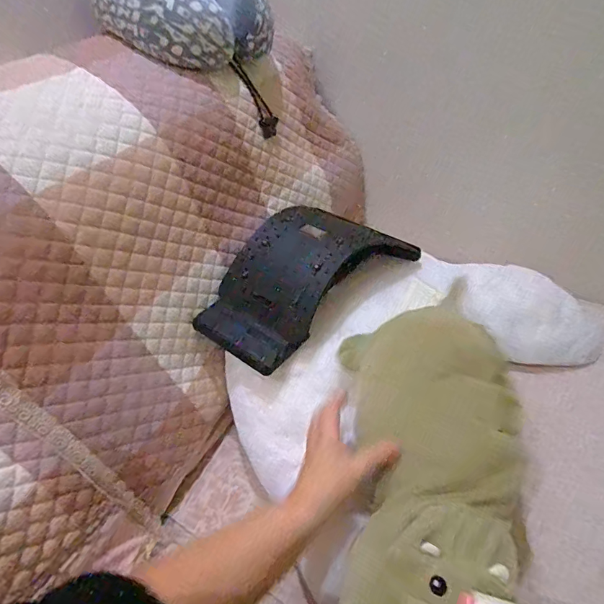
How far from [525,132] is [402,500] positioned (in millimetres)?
1039

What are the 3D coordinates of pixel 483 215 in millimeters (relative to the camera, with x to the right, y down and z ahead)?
(520, -246, 1237)

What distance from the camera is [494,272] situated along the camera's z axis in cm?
90.1

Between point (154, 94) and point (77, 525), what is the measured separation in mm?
601

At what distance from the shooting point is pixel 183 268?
0.670m

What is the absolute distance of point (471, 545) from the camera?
450 mm

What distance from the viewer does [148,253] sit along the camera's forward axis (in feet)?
2.003

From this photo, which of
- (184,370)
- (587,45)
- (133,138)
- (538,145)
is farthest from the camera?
(538,145)

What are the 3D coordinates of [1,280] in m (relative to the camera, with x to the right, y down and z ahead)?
(-0.328, -0.023, 0.472)

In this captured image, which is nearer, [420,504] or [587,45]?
[420,504]

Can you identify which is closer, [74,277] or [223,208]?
[74,277]

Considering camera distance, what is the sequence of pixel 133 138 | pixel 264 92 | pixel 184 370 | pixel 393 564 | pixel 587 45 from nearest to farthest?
1. pixel 393 564
2. pixel 133 138
3. pixel 184 370
4. pixel 264 92
5. pixel 587 45

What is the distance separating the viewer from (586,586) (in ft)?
1.955

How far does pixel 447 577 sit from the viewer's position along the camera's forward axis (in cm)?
41.9

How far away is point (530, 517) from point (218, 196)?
0.698m

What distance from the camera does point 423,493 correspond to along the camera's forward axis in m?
0.488

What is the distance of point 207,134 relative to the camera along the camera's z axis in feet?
2.259

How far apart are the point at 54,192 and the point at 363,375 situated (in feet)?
1.485

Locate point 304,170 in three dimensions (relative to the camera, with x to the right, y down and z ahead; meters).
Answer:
(0.005, -0.271, 0.892)

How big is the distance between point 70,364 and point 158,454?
0.196 meters

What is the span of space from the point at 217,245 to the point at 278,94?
0.333 meters

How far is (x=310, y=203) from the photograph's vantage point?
3.004ft

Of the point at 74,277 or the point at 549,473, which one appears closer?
the point at 74,277
